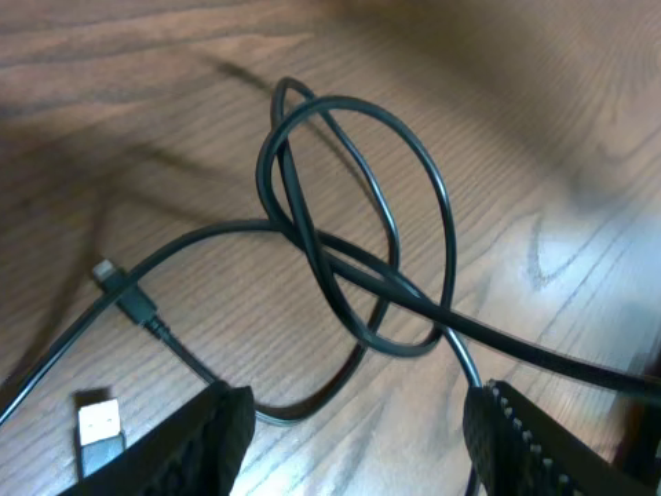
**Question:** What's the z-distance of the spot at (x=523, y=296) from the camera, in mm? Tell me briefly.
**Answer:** Depth: 307 millimetres.

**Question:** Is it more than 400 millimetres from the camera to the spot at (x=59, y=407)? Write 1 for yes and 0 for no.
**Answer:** 0

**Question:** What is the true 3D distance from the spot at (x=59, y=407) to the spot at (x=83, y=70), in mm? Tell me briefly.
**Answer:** 128 millimetres or so.

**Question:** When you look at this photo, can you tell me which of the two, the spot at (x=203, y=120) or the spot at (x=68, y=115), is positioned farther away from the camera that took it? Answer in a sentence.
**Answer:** The spot at (x=203, y=120) is further.

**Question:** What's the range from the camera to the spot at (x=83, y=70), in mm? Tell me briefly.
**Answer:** Roughly 184 millimetres from the viewpoint.

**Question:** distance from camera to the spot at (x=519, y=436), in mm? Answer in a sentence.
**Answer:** It's about 69 millimetres away.

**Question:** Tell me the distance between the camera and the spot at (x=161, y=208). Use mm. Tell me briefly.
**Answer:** Roughly 191 millimetres.

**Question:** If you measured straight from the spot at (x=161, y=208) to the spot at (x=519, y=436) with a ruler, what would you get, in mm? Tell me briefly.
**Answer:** 164 millimetres or so.

